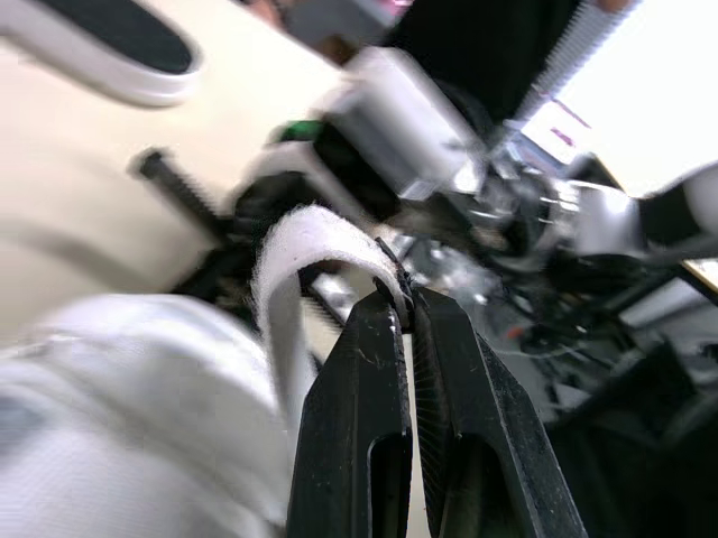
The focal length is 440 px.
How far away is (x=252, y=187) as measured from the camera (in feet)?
0.559

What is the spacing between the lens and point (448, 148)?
12.6 centimetres

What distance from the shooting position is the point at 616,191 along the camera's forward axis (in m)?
0.306

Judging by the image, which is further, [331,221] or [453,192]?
[453,192]

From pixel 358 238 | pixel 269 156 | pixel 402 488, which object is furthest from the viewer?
pixel 269 156

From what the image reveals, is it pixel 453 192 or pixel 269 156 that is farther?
pixel 269 156

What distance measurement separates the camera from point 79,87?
0.831ft

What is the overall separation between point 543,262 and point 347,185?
0.670 feet

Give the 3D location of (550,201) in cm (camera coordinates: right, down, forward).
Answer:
(12.7, -4.4, 29.2)

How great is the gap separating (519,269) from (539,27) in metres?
0.782

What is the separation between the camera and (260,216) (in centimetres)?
15.8

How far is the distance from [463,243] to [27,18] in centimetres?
26.1

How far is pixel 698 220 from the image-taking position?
261 mm

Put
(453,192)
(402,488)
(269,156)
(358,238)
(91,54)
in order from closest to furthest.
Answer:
(402,488) < (358,238) < (453,192) < (269,156) < (91,54)

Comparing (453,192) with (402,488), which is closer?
(402,488)

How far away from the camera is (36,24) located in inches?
9.31

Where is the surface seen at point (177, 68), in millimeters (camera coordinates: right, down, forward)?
(-117, -128, 281)

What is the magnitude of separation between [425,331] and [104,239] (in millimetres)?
178

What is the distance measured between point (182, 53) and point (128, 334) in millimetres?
247

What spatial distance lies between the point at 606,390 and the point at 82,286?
1.709 ft

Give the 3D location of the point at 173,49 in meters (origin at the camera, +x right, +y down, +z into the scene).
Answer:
(-0.123, -0.144, 0.289)

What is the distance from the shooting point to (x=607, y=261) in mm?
296

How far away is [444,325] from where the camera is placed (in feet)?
0.250
